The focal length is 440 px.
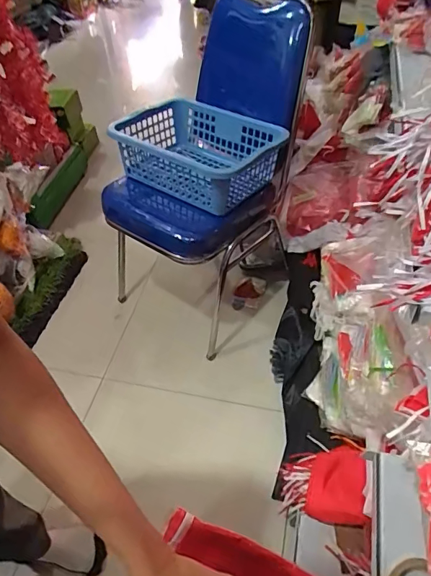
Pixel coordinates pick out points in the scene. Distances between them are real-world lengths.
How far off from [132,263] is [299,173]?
67.1 centimetres

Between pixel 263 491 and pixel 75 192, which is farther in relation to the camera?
pixel 75 192

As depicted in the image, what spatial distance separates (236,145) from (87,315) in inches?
29.59

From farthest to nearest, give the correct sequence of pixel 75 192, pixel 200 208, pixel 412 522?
1. pixel 75 192
2. pixel 200 208
3. pixel 412 522

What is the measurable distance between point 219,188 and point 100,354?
0.700 meters

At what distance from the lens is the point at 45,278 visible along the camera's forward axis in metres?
1.558

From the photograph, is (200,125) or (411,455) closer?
(411,455)

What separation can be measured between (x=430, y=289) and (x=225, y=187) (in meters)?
0.663

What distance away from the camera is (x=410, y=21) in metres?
0.887

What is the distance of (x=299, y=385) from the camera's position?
44.47 inches

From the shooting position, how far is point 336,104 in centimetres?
103.5

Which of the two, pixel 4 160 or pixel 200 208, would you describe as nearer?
pixel 200 208

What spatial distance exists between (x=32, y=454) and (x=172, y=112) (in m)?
1.140

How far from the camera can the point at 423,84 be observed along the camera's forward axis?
676mm

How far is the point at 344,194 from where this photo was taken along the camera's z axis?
1.459 m

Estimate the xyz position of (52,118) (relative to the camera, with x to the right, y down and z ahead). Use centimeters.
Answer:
(-53.7, -55.6, 144.0)

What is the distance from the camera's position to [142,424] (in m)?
1.300

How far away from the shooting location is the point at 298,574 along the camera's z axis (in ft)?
1.410

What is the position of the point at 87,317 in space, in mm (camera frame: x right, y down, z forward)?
(-439, 103, 1501)

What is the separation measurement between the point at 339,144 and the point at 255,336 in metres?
0.697

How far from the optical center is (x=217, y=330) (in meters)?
1.378

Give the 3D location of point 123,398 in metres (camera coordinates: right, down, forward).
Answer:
(-0.277, 0.333, 1.318)

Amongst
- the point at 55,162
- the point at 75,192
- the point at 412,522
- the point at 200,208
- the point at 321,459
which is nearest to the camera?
the point at 412,522
